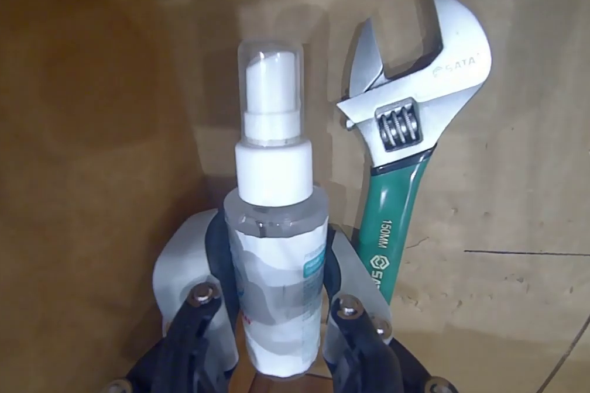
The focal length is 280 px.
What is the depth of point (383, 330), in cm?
8.8
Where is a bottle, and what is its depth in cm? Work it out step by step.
Pixel: (276, 210)
Edge pixels: (224, 206), (328, 213)
Apparent span = sqrt((328 - 224)^2 + (213 - 206)^2) = 104 px
True span: about 3.9 cm
Distance = focal length * true span / apparent span = 280 * 3.9 / 104 = 10.5 cm
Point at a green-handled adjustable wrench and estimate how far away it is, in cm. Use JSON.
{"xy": [401, 116], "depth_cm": 9.6}
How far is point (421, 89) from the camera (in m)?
0.090
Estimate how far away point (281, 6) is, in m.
0.092
